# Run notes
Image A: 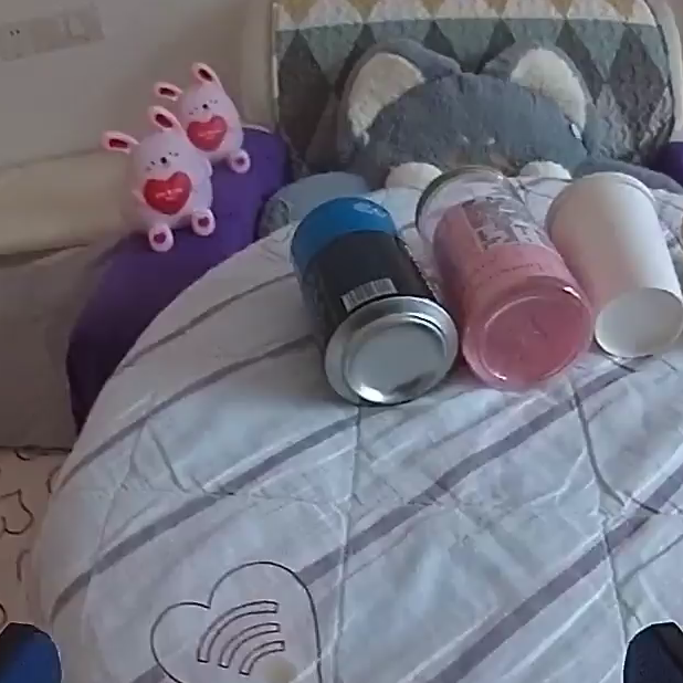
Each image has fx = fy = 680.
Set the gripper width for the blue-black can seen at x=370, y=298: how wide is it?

It measures about 5.6 cm.

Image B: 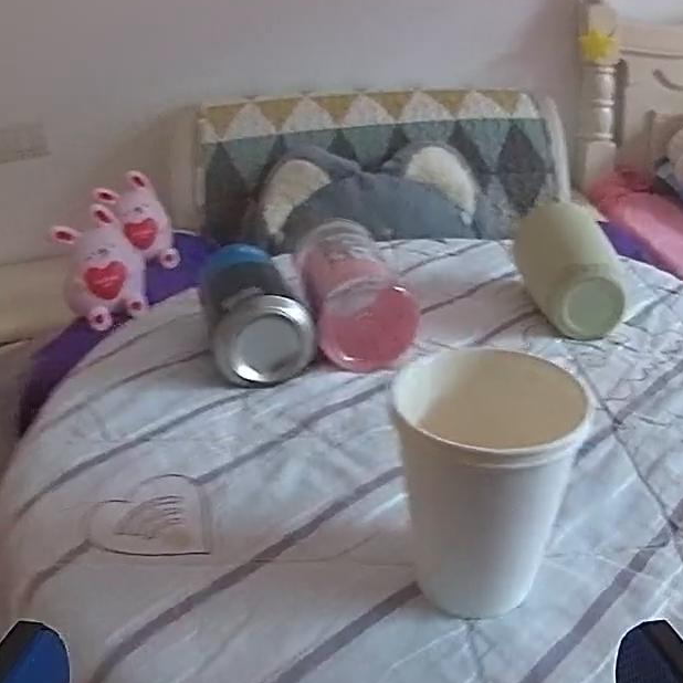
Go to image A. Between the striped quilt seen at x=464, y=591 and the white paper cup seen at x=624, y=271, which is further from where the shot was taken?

The white paper cup, by depth.

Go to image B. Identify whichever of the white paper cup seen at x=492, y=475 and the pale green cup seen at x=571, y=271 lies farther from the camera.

The pale green cup, I'd say.

